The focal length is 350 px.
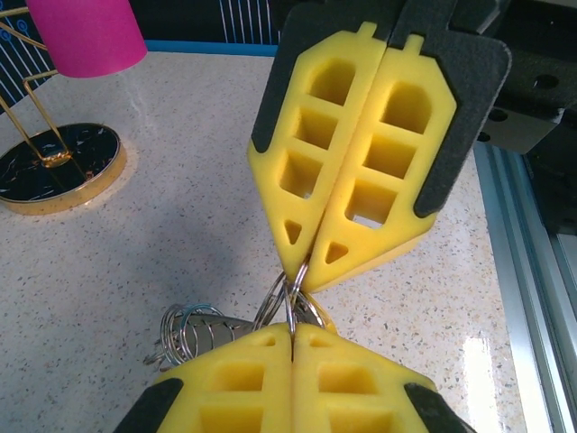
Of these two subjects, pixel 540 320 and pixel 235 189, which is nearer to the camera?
pixel 540 320

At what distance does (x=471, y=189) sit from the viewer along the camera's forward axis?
38.8 centimetres

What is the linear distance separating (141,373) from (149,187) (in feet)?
0.723

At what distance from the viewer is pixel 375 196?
8.7cm

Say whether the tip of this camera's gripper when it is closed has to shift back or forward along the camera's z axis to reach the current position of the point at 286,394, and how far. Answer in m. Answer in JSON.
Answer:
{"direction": "back", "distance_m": 0.032}

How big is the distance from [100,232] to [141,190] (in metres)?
0.068

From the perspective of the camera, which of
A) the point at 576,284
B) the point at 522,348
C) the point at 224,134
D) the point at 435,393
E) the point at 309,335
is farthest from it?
the point at 224,134

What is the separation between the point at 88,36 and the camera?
29.0 cm

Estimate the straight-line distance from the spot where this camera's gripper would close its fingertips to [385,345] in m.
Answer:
0.214

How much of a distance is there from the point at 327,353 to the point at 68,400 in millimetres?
283

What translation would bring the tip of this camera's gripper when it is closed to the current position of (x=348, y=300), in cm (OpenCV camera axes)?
(5.1, 4.0, 21.5)

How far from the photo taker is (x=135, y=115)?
529 mm

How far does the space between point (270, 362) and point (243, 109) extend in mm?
494

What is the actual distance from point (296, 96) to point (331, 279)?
0.151ft

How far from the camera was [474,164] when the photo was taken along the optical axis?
415 mm

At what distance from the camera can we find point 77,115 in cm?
53.8

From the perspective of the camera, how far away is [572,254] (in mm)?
327

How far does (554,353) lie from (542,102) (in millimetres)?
257

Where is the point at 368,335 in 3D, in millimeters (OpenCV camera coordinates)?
(65, 98, 287)

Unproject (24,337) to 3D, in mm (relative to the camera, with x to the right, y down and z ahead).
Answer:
(-228, 105, 301)

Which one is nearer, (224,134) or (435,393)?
(435,393)

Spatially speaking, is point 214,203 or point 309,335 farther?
point 214,203

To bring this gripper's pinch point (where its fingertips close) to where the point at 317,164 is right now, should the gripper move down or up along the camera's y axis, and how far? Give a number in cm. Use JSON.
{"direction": "up", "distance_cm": 4.7}

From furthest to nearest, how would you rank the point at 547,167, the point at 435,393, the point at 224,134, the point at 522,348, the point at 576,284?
the point at 224,134 → the point at 547,167 → the point at 576,284 → the point at 522,348 → the point at 435,393

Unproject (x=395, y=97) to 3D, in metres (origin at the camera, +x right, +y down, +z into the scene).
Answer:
(0.025, -0.028, 0.082)

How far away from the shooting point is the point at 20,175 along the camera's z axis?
1.361ft

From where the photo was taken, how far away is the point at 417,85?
0.252 feet
